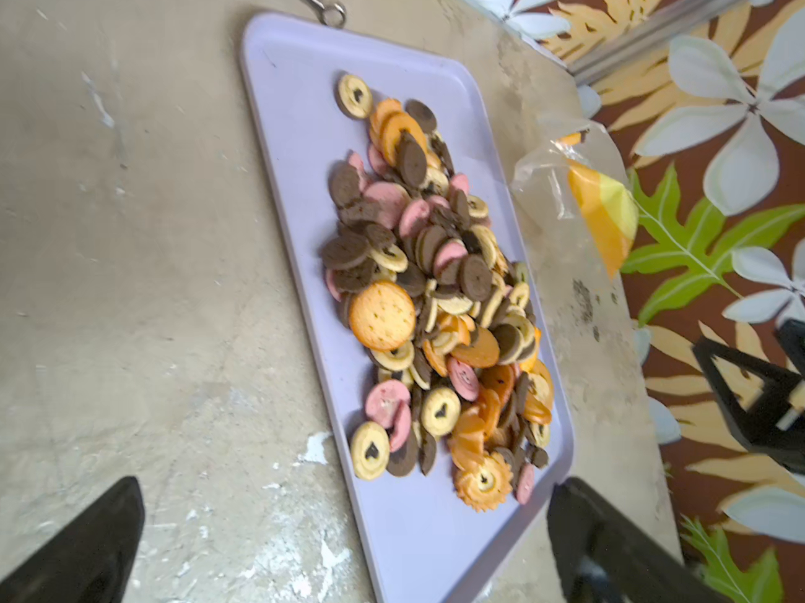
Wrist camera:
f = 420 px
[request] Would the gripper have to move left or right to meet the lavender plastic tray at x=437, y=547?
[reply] Right
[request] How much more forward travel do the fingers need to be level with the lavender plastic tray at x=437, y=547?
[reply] About 10.8 centimetres
